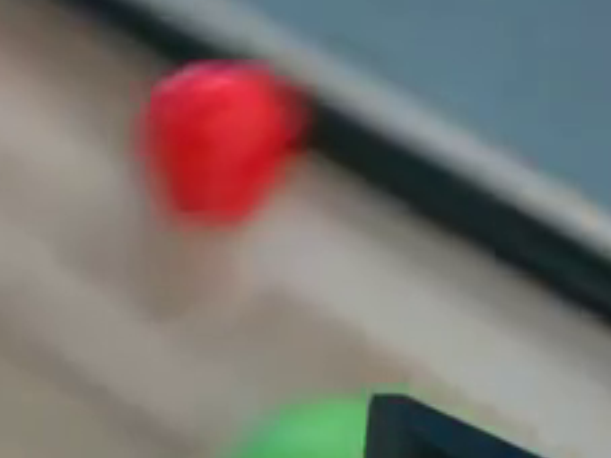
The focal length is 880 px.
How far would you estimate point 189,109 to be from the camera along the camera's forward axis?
32.4 cm

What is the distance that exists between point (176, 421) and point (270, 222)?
90 millimetres

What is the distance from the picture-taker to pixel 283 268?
1.172ft

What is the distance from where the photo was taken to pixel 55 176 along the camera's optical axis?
0.358 m

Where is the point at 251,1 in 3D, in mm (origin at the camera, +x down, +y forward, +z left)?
(-352, 1402, 88)

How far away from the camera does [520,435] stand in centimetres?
34.5

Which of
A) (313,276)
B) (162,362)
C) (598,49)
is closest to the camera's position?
(162,362)

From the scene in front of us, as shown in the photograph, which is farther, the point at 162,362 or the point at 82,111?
the point at 82,111

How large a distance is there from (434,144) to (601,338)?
3.83 inches

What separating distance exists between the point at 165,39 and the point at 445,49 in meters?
1.087

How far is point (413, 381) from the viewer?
347 millimetres

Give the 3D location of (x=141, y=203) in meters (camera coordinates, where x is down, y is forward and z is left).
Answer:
(-0.011, 0.359, 0.068)

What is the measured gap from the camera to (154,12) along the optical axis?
0.380m

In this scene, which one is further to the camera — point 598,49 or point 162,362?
point 598,49

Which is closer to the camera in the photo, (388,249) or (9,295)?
(9,295)

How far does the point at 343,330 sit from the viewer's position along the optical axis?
351 mm

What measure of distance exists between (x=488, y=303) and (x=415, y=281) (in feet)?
0.093

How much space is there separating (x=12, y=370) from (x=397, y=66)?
1.135 m

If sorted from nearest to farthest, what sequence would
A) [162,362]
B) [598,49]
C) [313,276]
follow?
[162,362], [313,276], [598,49]

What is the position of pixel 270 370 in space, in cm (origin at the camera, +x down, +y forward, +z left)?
(5.4, 34.0, 1.4)

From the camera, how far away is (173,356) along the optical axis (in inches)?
13.23

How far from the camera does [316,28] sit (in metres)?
1.399

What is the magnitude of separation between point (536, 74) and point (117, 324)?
1.187m
